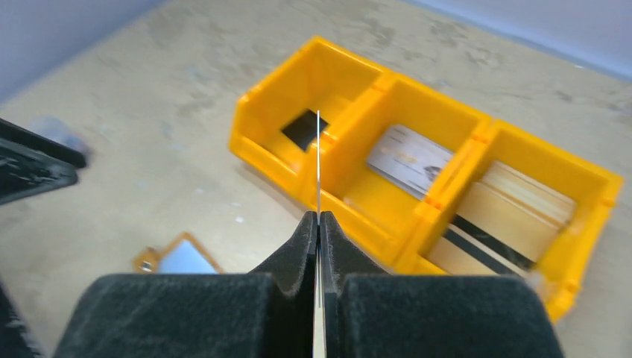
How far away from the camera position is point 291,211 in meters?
0.38

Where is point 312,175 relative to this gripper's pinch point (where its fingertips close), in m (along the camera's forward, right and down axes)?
(0.186, -0.008, -0.024)

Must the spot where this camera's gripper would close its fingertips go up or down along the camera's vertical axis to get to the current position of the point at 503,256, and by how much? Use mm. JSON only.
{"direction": "down", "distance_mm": 58}

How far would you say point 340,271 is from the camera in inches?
3.10

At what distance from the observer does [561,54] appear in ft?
1.58

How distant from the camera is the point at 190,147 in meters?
0.45

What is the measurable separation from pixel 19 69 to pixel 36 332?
18.67 inches

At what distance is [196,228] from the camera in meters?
0.38

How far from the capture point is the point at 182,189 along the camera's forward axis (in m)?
0.41

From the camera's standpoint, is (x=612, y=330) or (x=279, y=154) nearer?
(x=612, y=330)

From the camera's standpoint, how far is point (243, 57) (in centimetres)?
53.0

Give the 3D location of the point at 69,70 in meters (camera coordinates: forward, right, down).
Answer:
(0.558, -0.441, -0.199)

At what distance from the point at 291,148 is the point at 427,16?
0.34 m

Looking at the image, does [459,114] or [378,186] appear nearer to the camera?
[459,114]

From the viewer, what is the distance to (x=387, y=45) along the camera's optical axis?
0.51 m

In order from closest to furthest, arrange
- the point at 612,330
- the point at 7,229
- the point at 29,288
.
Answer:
the point at 612,330 < the point at 29,288 < the point at 7,229

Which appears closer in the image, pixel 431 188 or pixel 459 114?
pixel 431 188

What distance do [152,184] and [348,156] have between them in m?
0.26

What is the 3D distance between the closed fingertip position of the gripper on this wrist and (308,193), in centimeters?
19.5

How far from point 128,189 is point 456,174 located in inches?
15.58

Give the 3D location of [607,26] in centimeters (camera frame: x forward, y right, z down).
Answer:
(44.0, 39.2, -21.7)

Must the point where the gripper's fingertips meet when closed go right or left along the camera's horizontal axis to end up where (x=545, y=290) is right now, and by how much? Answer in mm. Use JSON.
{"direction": "right", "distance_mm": 184}

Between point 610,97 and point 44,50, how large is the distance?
89.6 centimetres

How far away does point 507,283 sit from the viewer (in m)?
0.03

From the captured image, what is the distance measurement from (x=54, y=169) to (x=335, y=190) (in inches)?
10.26

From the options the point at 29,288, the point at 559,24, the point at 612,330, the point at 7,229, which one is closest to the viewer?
the point at 612,330

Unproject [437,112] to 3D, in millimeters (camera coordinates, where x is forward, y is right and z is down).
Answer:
(359, 129, -80)
